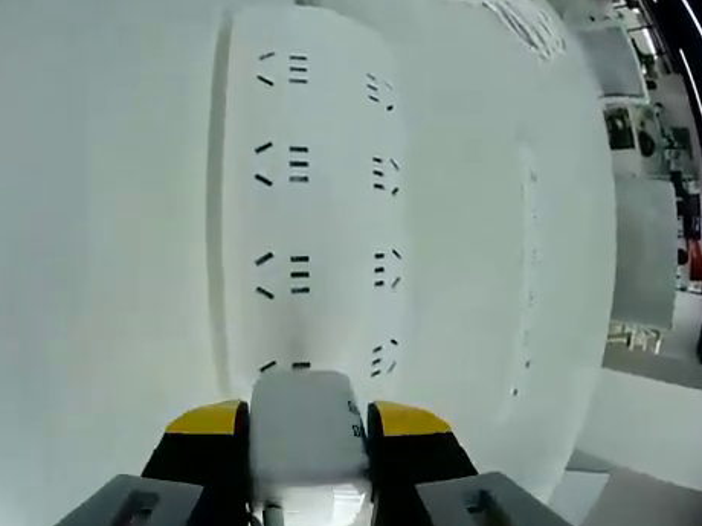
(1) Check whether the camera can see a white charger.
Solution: yes
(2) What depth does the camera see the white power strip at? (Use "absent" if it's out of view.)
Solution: 5.2 inches
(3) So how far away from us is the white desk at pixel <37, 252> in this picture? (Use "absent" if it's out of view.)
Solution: 3.6 inches
